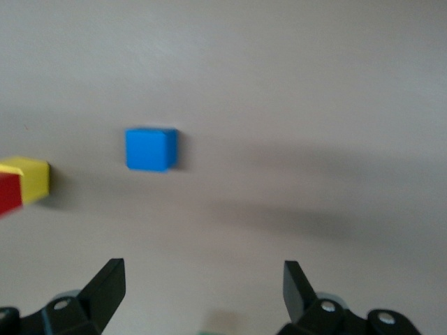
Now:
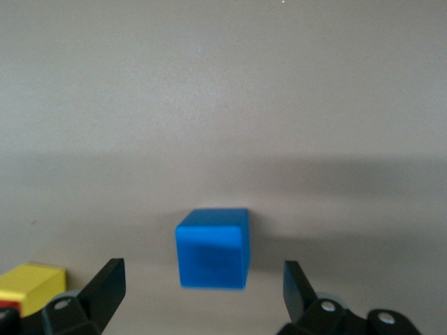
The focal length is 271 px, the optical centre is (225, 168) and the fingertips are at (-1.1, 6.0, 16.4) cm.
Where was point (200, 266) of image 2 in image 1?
[140, 154]
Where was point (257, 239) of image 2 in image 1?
[182, 149]
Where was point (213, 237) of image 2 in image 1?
[149, 138]
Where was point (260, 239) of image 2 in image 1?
[184, 150]
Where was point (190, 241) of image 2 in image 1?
[135, 140]
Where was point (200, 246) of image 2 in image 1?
[141, 143]
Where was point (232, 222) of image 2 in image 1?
[162, 132]
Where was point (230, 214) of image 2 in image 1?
[164, 130]
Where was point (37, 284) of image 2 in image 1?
[29, 167]
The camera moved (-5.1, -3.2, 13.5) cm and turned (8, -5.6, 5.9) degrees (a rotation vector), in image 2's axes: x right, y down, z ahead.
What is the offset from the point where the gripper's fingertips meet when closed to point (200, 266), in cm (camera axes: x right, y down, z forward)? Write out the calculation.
Match in image 1: (140, 154)
Lens distortion: small
Corrected for the turn = (140, 154) rotated by (-8, 5.6, -5.9) degrees = (169, 199)
Parallax in y = 199 - 266 = -67 px
Pixels from centre = 199 - 168 = 31 px
Depth = (focal length * move down - pixels from centre * move ahead) / parallax = (271 * (-3.2) - 31 * 13.5) / (-67) = (-867.2 - 418.5) / (-67) = -1285.7 / (-67) = 19.2 cm
Right of the camera = (x - centre x) * depth / focal length = (200 - 225) * 19.2 / 271 = -1.8 cm
Down from the camera = (y - centre y) * depth / focal length = (266 - 168) * 19.2 / 271 = 6.9 cm
Offset = (right, down, depth) - fingertips = (-1.8, 6.9, 19.2) - (-1.1, 6.0, 16.4) = (-0.7, 0.9, 2.8) cm
Is that point where the fingertips would close? no
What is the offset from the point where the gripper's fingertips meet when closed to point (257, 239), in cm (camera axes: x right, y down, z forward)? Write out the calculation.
Match in image 1: (182, 149)
Lens distortion: small
Corrected for the turn = (182, 149) rotated by (-8, 5.6, -5.9) degrees = (209, 190)
Parallax in y = 190 - 239 = -49 px
Pixels from centre = 190 - 168 = 22 px
Depth = (focal length * move down - pixels from centre * move ahead) / parallax = (271 * (-3.2) - 22 * 13.5) / (-49) = (-867.2 - 297) / (-49) = -1164.2 / (-49) = 23.8 cm
Right of the camera = (x - centre x) * depth / focal length = (257 - 225) * 23.8 / 271 = 2.8 cm
Down from the camera = (y - centre y) * depth / focal length = (239 - 168) * 23.8 / 271 = 6.2 cm
Offset = (right, down, depth) - fingertips = (2.8, 6.2, 23.8) - (-1.1, 6.0, 16.4) = (3.9, 0.2, 7.4) cm
Is that point where the fingertips would close? no
